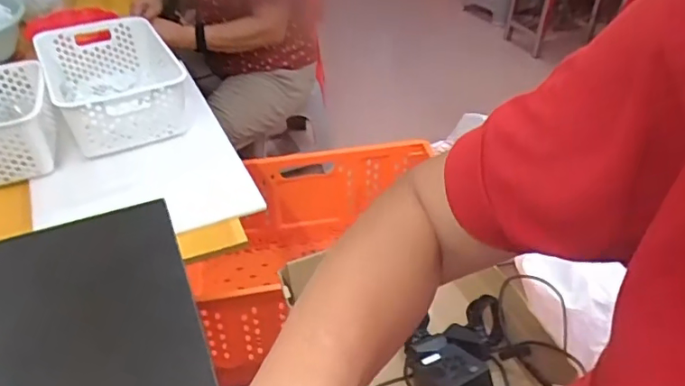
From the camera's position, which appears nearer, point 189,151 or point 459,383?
point 459,383

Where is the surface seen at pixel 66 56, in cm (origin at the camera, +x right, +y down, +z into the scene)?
(-54.3, -26.9, 103.7)

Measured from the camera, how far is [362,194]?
4.484 ft

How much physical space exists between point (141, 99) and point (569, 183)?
2.561 feet

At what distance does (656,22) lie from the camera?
207 millimetres

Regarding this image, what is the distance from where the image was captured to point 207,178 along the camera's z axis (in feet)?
3.021

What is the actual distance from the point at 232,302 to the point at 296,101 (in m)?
0.661

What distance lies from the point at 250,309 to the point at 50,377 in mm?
674

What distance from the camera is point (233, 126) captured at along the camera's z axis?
1359 mm

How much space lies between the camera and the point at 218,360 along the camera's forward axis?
108.0 centimetres

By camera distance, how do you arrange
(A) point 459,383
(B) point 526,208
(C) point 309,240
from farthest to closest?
1. (C) point 309,240
2. (A) point 459,383
3. (B) point 526,208

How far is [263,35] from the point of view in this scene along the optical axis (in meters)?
1.300

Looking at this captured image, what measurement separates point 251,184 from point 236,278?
0.576 metres

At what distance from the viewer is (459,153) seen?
0.298 m

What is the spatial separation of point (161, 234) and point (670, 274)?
0.332 m

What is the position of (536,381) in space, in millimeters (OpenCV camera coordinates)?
(256, 249, 717)

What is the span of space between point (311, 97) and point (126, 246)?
1.175 metres

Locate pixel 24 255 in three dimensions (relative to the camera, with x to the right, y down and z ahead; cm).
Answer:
(-23.2, 4.6, 38.7)

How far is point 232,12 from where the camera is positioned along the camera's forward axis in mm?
1344

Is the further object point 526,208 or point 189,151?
point 189,151

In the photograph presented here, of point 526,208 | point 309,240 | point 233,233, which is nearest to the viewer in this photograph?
point 526,208

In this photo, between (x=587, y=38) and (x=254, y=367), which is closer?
(x=254, y=367)

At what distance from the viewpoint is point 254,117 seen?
4.498 ft
